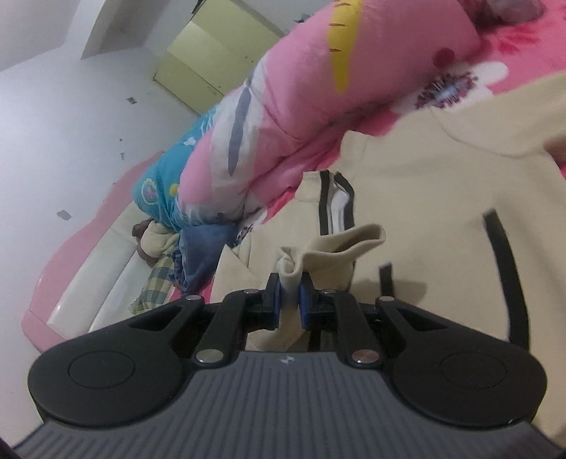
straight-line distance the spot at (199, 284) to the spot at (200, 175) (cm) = 29.4
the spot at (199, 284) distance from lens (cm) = 68.3
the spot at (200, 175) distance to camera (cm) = 66.2
